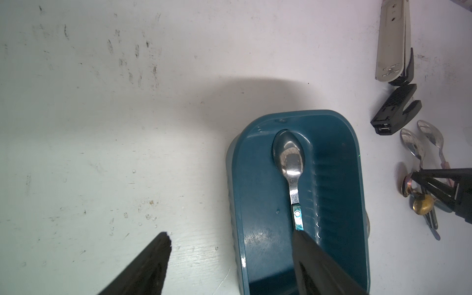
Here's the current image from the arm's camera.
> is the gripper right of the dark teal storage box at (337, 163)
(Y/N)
N.
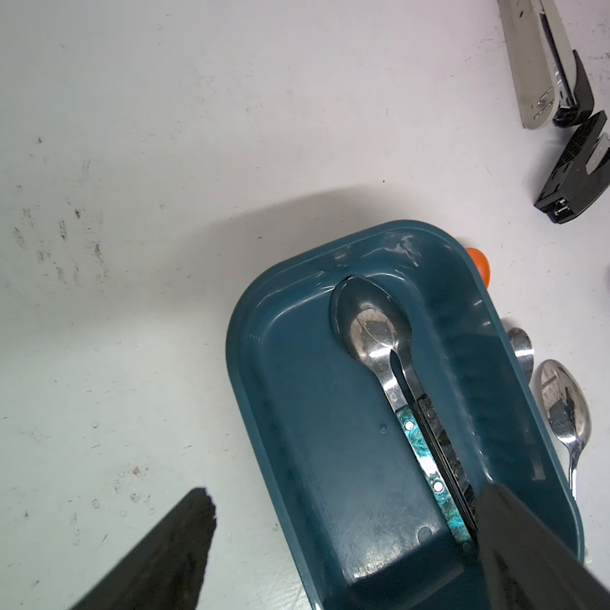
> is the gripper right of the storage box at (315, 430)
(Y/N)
Y.
